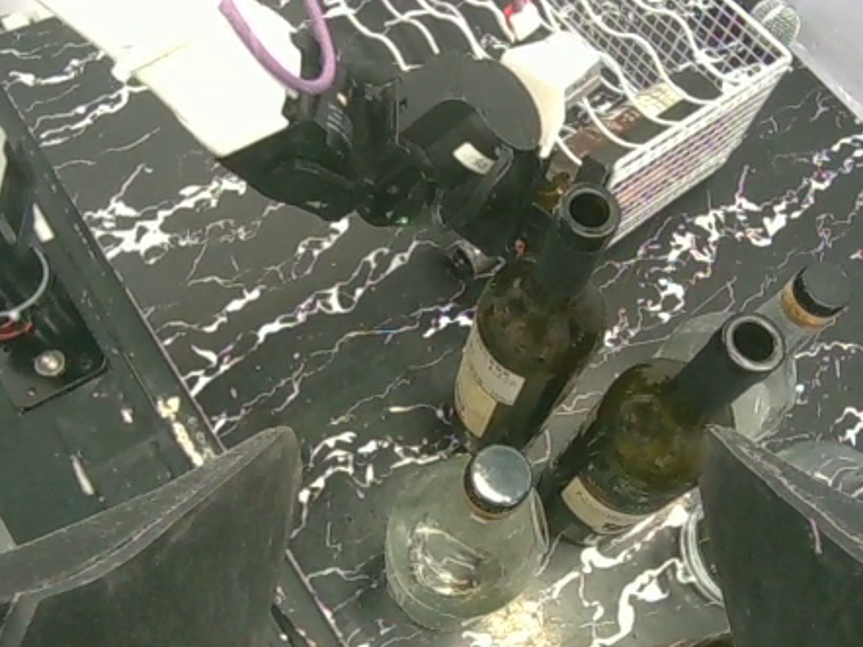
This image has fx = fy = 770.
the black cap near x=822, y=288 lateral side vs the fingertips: right
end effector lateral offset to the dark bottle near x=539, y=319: right by 2.0 centimetres
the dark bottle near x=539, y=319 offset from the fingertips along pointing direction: 19.1 centimetres
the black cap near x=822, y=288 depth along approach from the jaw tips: 19.3 centimetres
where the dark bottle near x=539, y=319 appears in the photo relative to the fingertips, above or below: above
